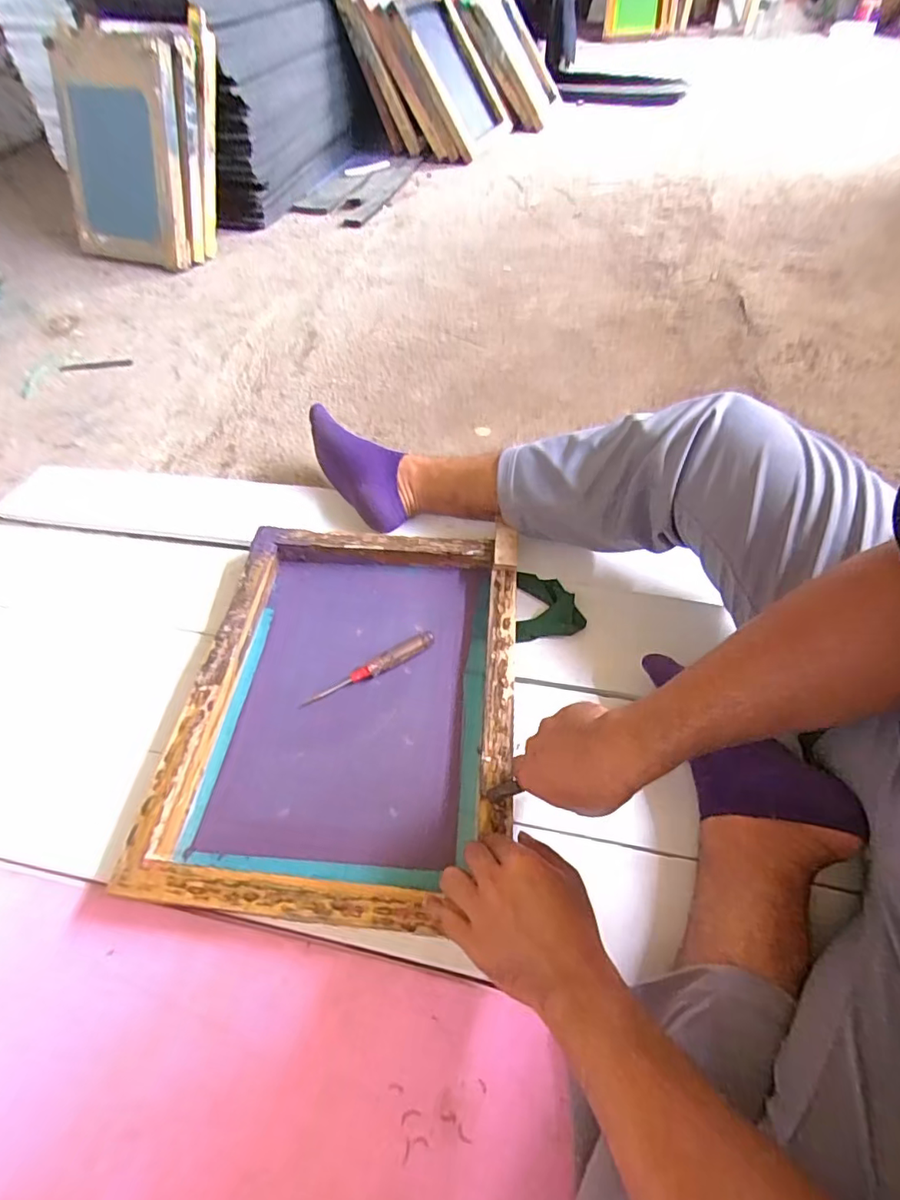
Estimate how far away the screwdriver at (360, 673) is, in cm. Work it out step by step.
Edge pixels: (303, 707), (433, 636)
Physical size parallel to the image plane ~ 17.7 cm
Apparent size = sqrt((433 - 303)**2 + (707 - 636)**2) = 148 px
Focal length ~ 540 px
Distance = focal length * physical size / apparent size = 540 * 17.7 / 148 = 64.6 cm
